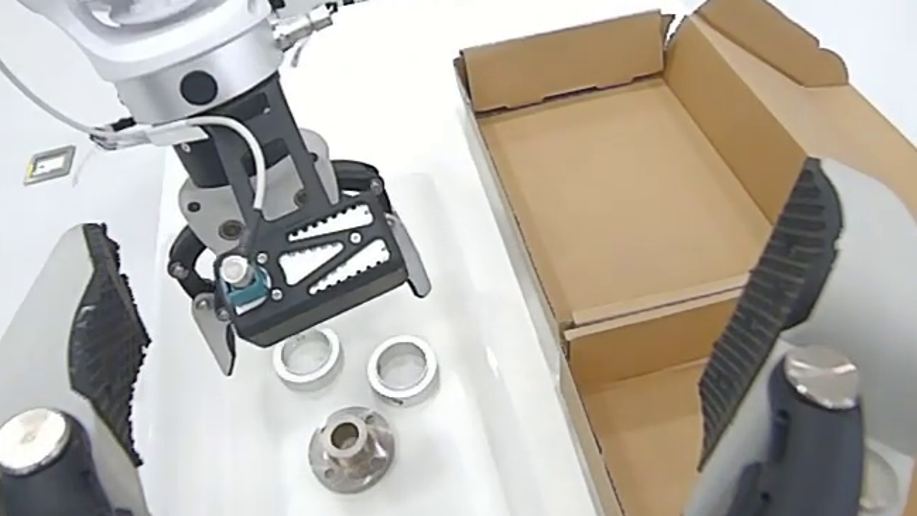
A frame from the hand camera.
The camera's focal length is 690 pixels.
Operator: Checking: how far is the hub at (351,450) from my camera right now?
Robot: About 42.9 centimetres.
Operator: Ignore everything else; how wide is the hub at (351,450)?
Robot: 5.4 centimetres or so.
